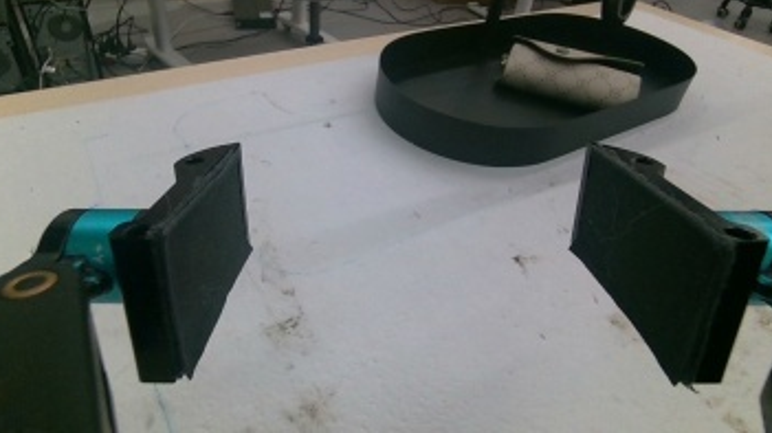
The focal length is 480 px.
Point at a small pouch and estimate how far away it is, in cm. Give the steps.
Location: (590, 80)
Endpoints: (506, 63), (639, 89)
Size in the image = sqrt((639 - 506)^2 + (89 - 63)^2) = 136 px
Real size ≈ 10.1 cm
Distance from the camera = focal length * real size / size in the image = 480 * 10.1 / 136 = 35.6 cm
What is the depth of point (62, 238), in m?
0.077
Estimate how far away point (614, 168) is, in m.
0.094
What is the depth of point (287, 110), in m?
0.341
